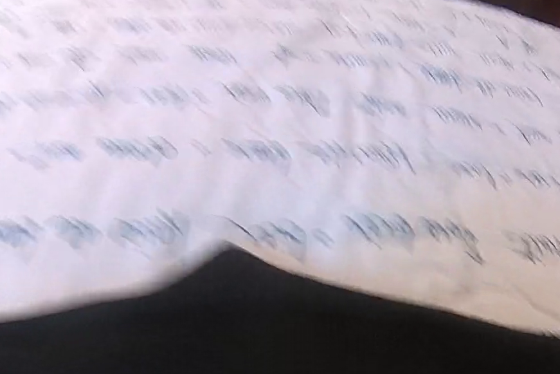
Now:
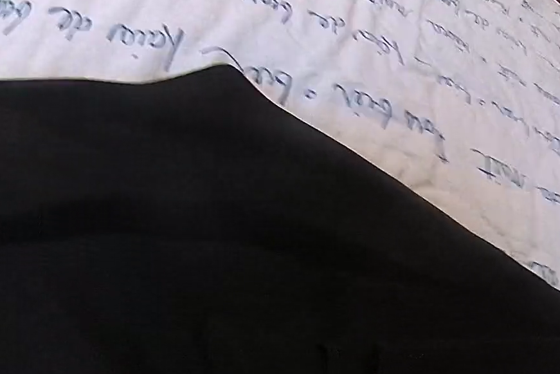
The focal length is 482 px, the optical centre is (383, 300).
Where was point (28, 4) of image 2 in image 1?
[34, 221]
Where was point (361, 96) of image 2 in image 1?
[377, 225]
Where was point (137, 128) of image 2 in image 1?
[159, 335]
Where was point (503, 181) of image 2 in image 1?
[547, 257]
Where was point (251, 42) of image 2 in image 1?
[255, 204]
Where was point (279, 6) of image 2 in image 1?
[274, 155]
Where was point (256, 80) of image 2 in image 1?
[267, 243]
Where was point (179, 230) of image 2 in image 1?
out of view
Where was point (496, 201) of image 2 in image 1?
[543, 284]
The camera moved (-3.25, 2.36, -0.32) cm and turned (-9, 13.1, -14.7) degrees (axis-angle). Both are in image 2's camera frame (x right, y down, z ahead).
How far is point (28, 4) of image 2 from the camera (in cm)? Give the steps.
Match in image 1: (34, 221)
Lens distortion: too large to triangulate
Depth by eye ≈ 14.7 cm
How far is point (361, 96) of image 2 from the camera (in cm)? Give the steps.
Match in image 1: (377, 225)
Lens distortion: too large to triangulate
Depth by eye ≈ 24.5 cm
